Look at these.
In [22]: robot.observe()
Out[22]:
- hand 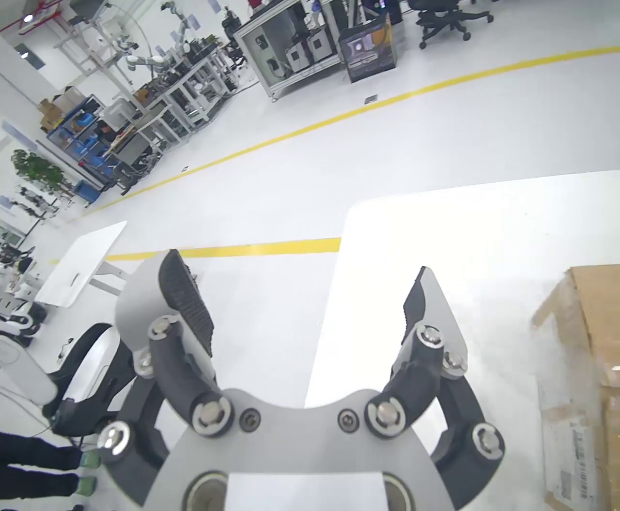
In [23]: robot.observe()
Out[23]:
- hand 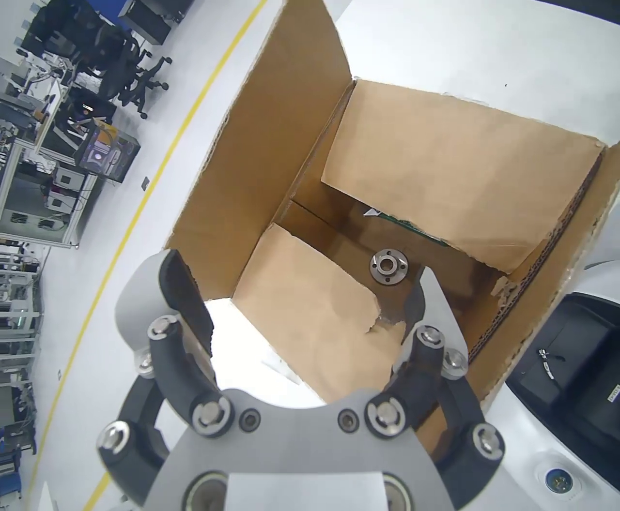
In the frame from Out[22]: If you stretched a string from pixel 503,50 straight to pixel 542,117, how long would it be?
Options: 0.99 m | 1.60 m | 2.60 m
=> 0.99 m
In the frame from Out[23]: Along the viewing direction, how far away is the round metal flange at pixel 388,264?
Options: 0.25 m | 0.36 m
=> 0.36 m
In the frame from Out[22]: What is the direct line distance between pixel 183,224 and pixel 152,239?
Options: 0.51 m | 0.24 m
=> 0.51 m
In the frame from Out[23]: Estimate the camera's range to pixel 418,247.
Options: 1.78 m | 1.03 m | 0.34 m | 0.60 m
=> 0.34 m
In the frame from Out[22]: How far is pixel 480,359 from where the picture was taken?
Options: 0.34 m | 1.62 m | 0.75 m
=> 0.34 m
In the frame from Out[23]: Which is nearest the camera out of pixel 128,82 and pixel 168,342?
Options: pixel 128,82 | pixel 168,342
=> pixel 168,342
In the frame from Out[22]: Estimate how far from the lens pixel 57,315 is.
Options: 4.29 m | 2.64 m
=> 2.64 m
